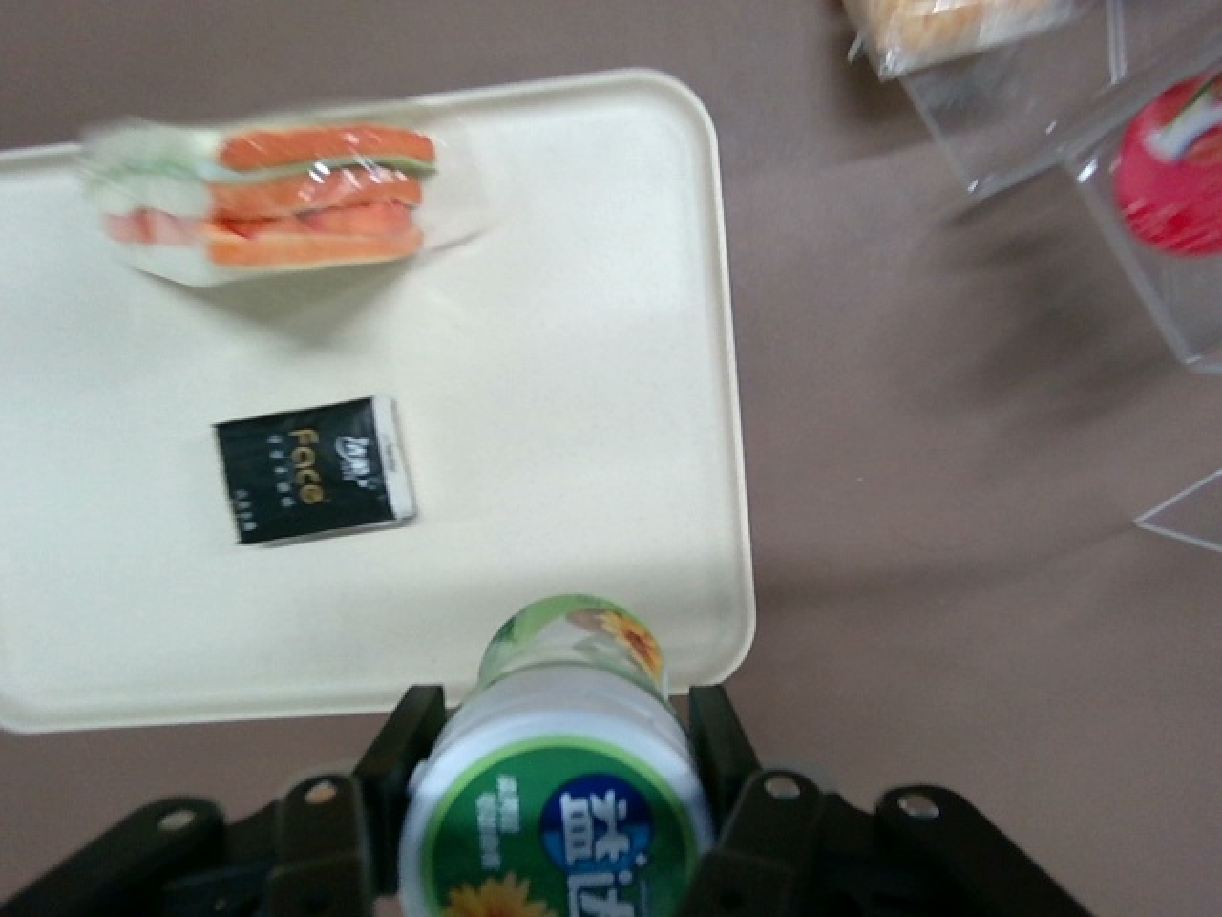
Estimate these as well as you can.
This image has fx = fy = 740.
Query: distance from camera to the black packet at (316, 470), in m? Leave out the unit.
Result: 0.310
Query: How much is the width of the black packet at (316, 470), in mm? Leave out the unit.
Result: 74
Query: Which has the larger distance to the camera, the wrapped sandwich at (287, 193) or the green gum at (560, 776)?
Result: wrapped sandwich
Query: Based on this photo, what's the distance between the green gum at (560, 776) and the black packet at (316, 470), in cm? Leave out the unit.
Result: 23.2
